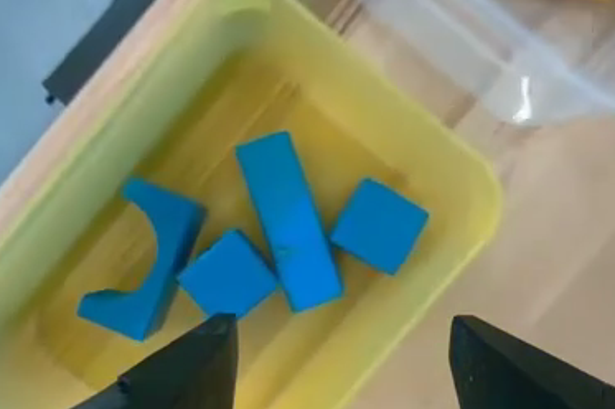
compared to the blue block located at (x=281, y=197), the blue cube located at (x=380, y=225) is more to the right in this shot.
Since the blue cube located at (x=380, y=225) won't move, the yellow bin located at (x=253, y=73) must go to the right in the image to meet it.
Toward the yellow bin located at (x=253, y=73), the blue block located at (x=281, y=197) must move in the image in this vertical direction: up.
For the blue cube located at (x=380, y=225) versus the yellow bin located at (x=253, y=73) in the camera frame, the vertical direction is down.
